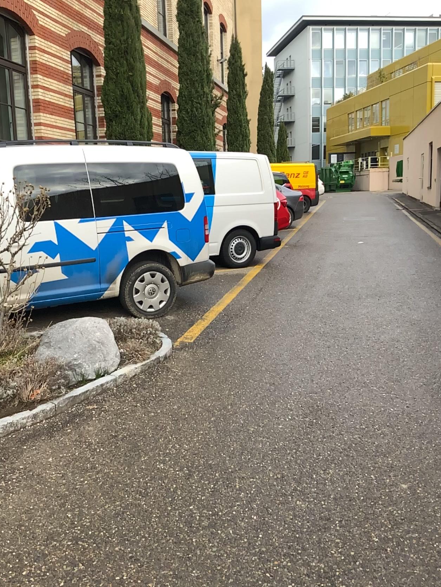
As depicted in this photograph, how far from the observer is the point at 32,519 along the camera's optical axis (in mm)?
2544

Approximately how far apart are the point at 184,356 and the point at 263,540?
2.40 m

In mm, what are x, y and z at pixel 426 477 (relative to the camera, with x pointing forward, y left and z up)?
(2878, -1039, -929)

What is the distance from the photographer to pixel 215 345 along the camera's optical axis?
16.1 feet

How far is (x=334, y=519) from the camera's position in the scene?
8.36 ft

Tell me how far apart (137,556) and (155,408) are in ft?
4.79

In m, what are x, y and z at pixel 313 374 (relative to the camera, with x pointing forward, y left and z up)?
(4.24, -0.70, -0.61)

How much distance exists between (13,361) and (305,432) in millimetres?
2001

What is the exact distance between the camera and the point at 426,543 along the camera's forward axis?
2399mm

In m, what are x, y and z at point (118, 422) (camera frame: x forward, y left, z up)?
(3.53, 0.64, -0.81)

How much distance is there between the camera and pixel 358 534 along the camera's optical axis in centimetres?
244

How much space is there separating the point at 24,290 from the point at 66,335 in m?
0.45

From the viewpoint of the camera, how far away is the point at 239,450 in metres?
3.16

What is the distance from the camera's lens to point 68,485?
282 cm

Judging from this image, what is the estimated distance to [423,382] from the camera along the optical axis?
13.3 feet

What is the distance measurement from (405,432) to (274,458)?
0.85 metres

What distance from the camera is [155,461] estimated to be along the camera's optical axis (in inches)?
120

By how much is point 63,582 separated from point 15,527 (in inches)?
17.9
